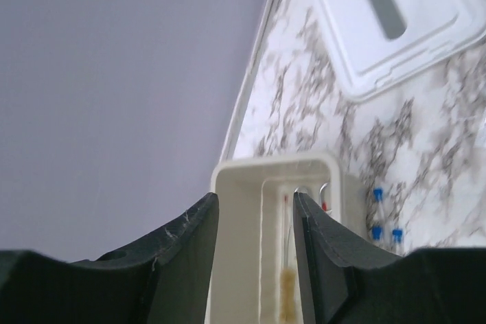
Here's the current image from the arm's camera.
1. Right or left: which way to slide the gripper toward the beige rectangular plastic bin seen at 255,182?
Left.
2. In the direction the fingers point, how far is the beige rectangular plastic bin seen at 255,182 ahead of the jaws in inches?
8.6 in forward.
